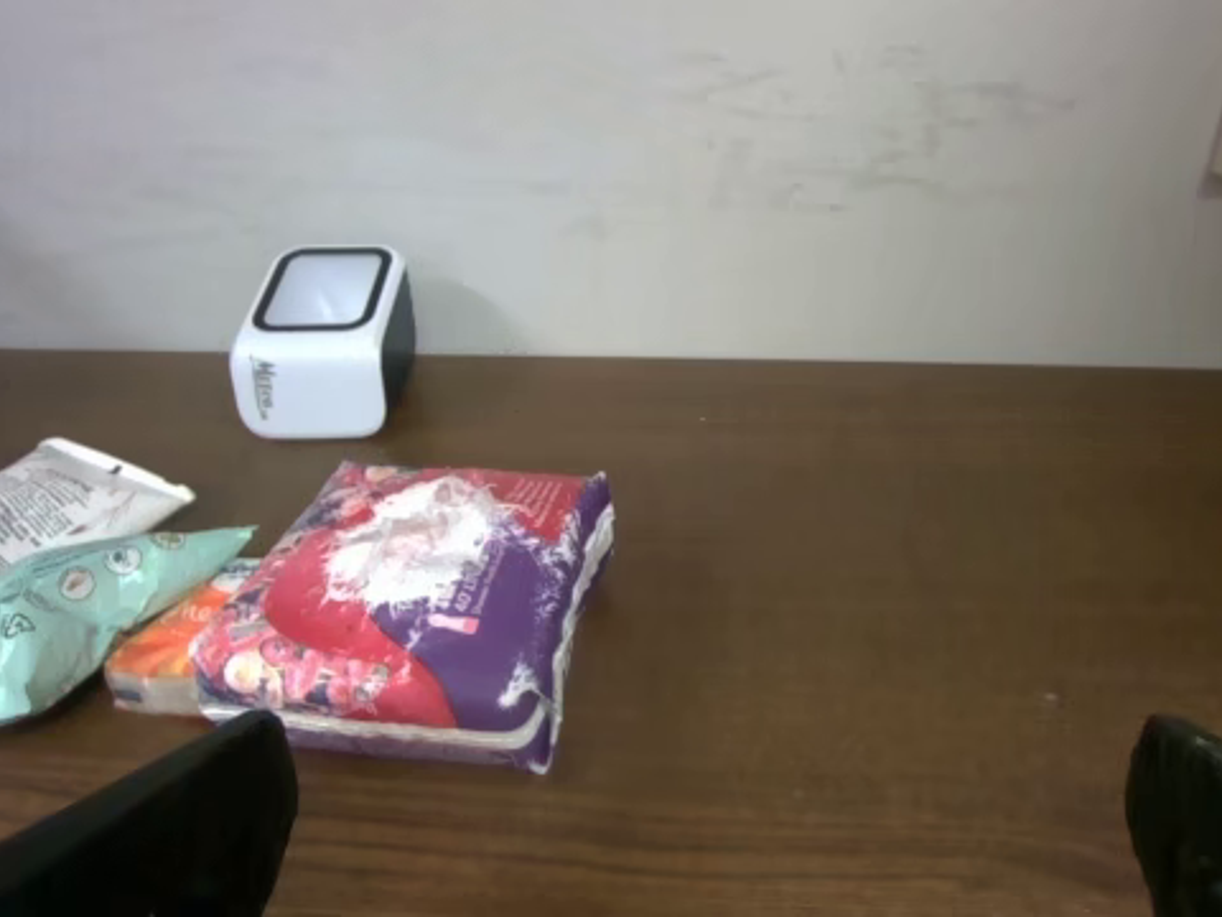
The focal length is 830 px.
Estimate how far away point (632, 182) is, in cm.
56.1
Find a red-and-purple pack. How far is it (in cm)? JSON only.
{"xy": [388, 635], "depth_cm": 27.4}
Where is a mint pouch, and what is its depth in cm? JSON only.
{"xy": [26, 635], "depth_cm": 28.8}
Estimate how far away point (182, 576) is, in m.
0.338
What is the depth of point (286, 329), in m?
0.497
